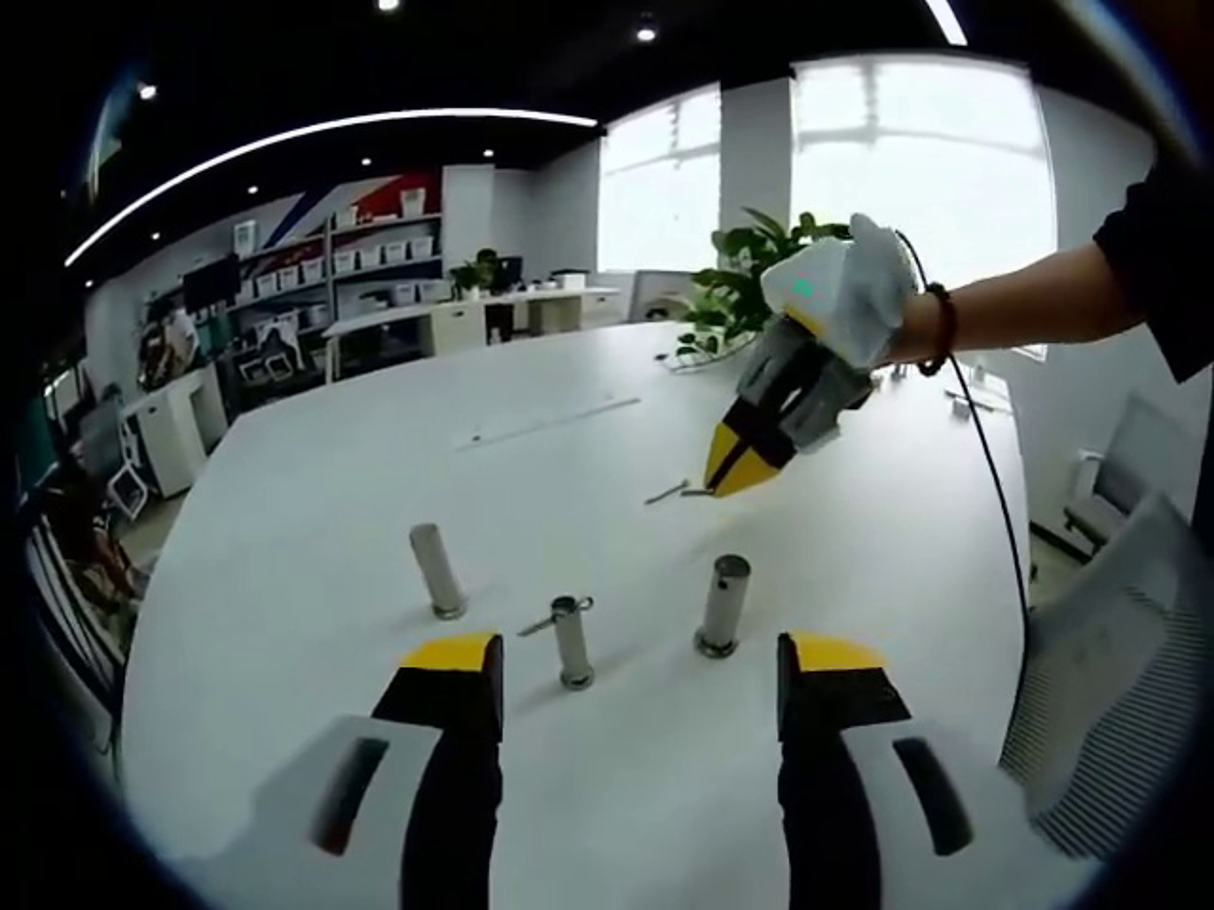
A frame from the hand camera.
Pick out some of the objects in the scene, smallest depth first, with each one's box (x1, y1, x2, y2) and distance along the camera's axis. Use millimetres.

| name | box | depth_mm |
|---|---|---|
| green potted plant | [675, 209, 850, 362] | 796 |
| white desk | [322, 288, 618, 383] | 2626 |
| white cabinet | [429, 303, 486, 356] | 2631 |
| green potted plant | [450, 248, 499, 300] | 2981 |
| white storage bin | [302, 258, 324, 284] | 3301 |
| white storage bin | [334, 250, 357, 275] | 3521 |
| white storage bin | [400, 188, 425, 218] | 3822 |
| white storage bin | [383, 241, 408, 264] | 3882 |
| white storage bin | [393, 281, 419, 305] | 4079 |
| white storage bin | [408, 237, 434, 260] | 4092 |

